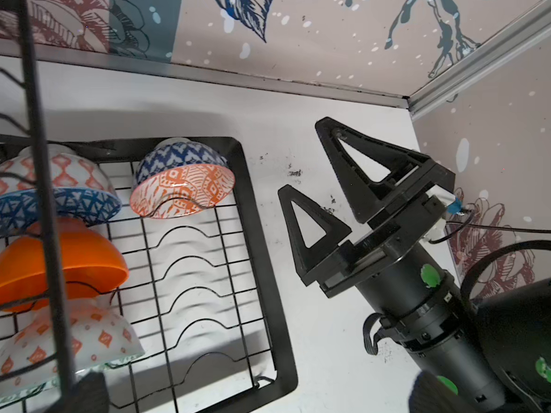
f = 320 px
The plain orange bowl near column 20, row 272, when compared with the flowered bowl near column 194, row 161 in the photo, sits on the left.
the on-screen vertical direction for getting the flowered bowl near column 194, row 161 to the plain orange bowl near column 20, row 272 is down
